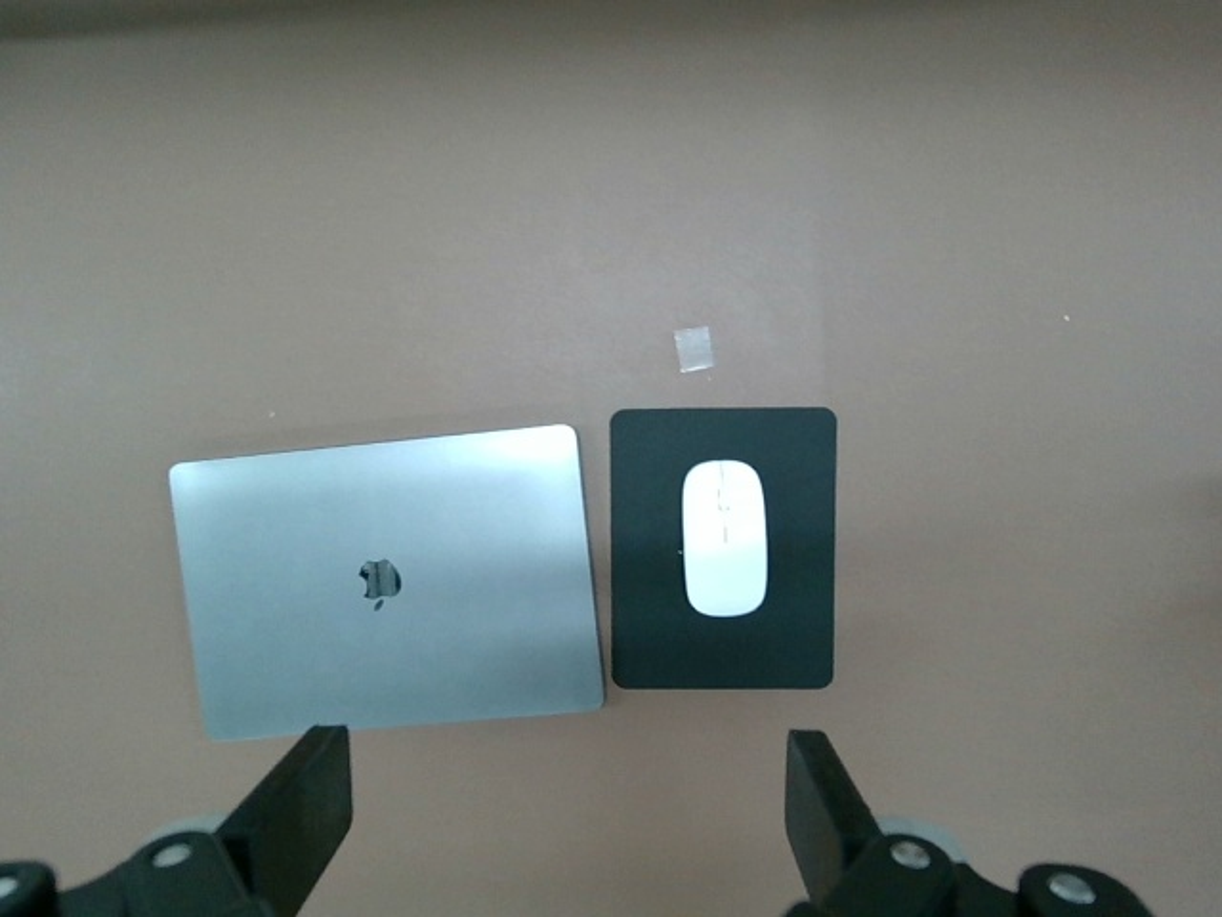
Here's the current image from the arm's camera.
Measured in real life, the longer item of the white mouse located at column 722, row 491 and the silver laptop located at column 384, row 583 is the silver laptop.
In the image, the white mouse located at column 722, row 491 is, relative to the silver laptop located at column 384, row 583, on the right.
